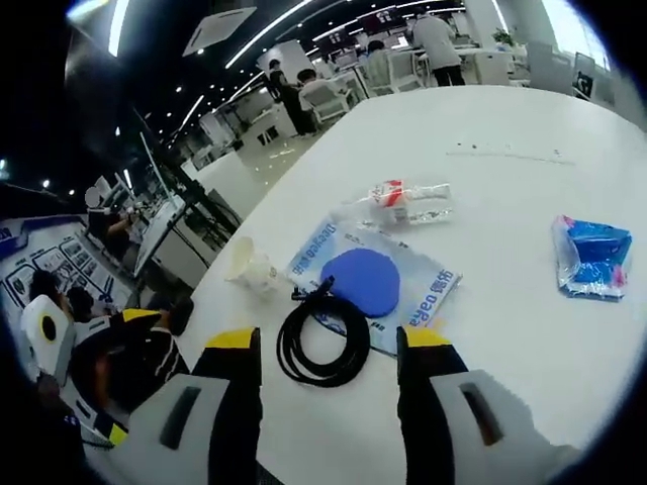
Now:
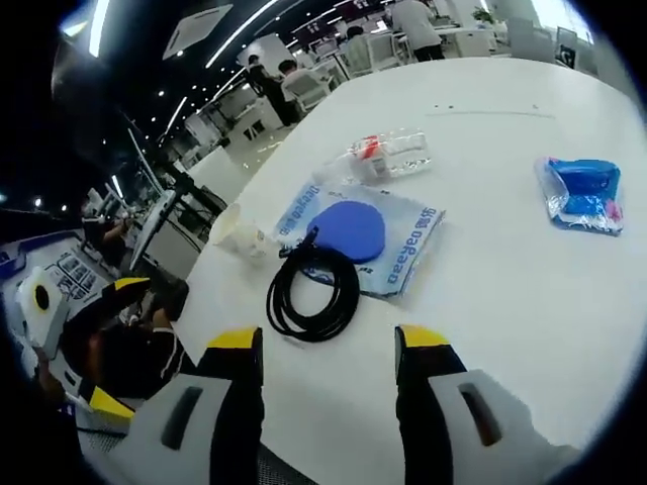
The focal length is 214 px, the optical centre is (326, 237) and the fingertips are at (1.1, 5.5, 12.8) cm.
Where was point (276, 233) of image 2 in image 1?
[289, 271]
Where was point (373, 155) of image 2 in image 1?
[396, 203]
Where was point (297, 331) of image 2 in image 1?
[307, 376]
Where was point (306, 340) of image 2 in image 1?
[315, 384]
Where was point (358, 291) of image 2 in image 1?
[369, 346]
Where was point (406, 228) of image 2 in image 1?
[421, 289]
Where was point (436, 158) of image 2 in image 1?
[456, 205]
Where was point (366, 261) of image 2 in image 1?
[379, 316]
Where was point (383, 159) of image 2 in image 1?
[405, 208]
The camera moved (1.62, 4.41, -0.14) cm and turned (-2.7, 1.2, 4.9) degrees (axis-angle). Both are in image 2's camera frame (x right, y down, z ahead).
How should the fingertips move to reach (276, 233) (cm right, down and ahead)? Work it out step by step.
In image 1: (289, 271)
Lens distortion: small
With the camera's turn undone = (289, 271) rotated by (2.7, -1.2, -4.9) degrees = (287, 264)
Disparity in y = 264 − 233 = 31 px
Pixels from centre = 264 − 237 = 27 px
Depth = (focal length × move down − pixels from centre × move ahead) / disparity = (214 × 4.41 − 27 × (-0.14)) / 31 = (943.74 − (-3.78)) / 31 = 947.52 / 31 = 30.6 cm
Right of the camera ≈ -7.3 cm
Down from the camera ≈ -0.6 cm
Offset = (right, down, depth) − fingertips = (-7.3, -0.6, 30.6) − (1.1, 5.5, 12.8) = (-8.4, -6.1, 17.8) cm
Between the fingers? no
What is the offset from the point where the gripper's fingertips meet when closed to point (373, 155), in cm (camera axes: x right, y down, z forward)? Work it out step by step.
In image 1: (396, 203)
Lens distortion: too large to triangulate
Depth by eye ≈ 25.2 cm
Right of the camera ≈ 5.9 cm
Down from the camera ≈ -10.5 cm
Offset = (right, down, depth) − fingertips = (5.9, -10.5, 25.2) − (1.1, 5.5, 12.8) = (4.8, -16.0, 12.4) cm
Between the fingers? no
